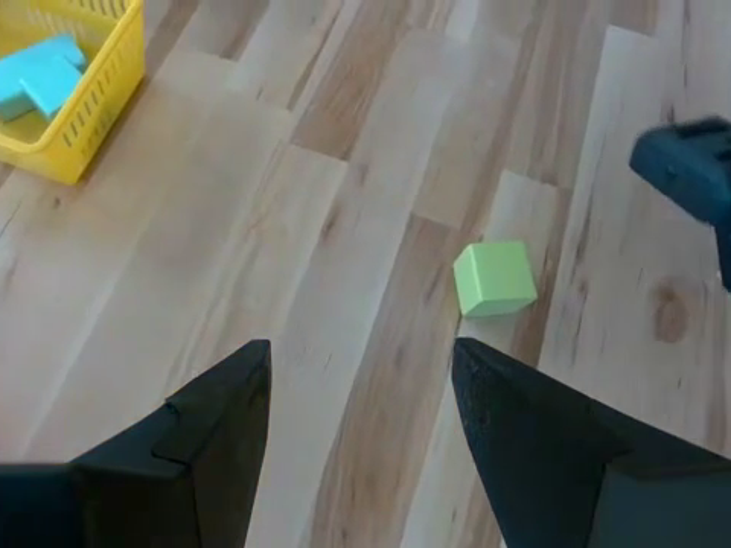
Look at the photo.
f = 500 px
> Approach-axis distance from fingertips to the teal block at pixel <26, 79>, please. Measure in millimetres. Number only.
201
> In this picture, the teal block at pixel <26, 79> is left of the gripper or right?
left
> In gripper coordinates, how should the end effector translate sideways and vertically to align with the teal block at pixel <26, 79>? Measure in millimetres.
179 left; 67 up
